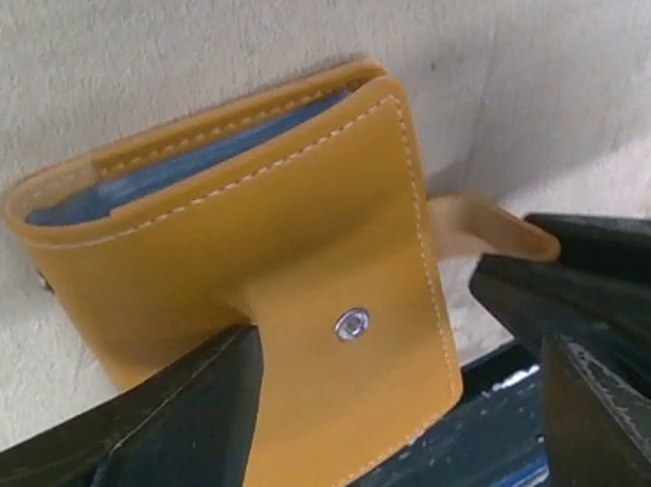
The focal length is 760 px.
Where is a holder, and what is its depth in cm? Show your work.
Pixel: (261, 262)
Edges: (102, 367), (436, 244)
Size in the image = √((436 - 102)² + (367 - 244)²) = 356 px
Actual size ≈ 7.1 cm
Depth = focal length × actual size / size in the image = 760 × 7.1 / 356 = 15.2 cm
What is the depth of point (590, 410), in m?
0.103
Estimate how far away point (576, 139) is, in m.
0.207
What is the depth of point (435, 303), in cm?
17.7
